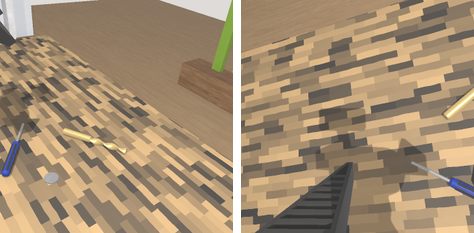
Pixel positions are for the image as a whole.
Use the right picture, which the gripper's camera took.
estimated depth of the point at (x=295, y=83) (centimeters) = 44.6
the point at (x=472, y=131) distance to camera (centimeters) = 31.0
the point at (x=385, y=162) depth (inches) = 13.7
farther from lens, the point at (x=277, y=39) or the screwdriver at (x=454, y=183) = point at (x=277, y=39)
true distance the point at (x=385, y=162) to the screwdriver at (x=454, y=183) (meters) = 0.103
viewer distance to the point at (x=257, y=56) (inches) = 19.6
